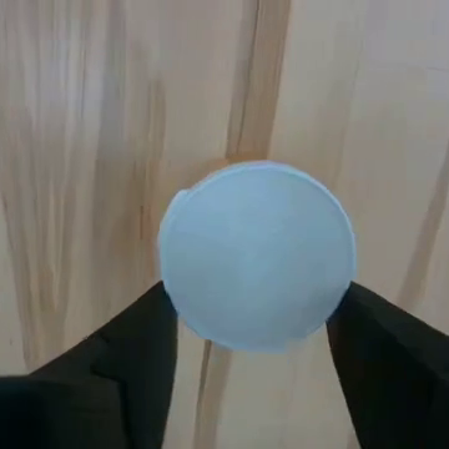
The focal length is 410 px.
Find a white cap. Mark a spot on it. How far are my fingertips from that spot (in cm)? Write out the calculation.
Where the fingertips would meet: pixel (248, 299), depth ≈ 11.0 cm
White cap: pixel (255, 238), depth ≈ 9.0 cm
Ahead = object depth - fingertip depth = 9.0 - 11.0 = -2.0 cm
Right of the fingertips ≈ 0.0 cm
Down from the fingertips ≈ -1.7 cm
Total distance = √(ahead² + right² + down²) = √((-2.0)² + 0.0² + (-1.7)²) = 2.6 cm
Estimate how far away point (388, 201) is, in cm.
15.5
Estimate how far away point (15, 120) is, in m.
0.14
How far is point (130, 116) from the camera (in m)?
0.14
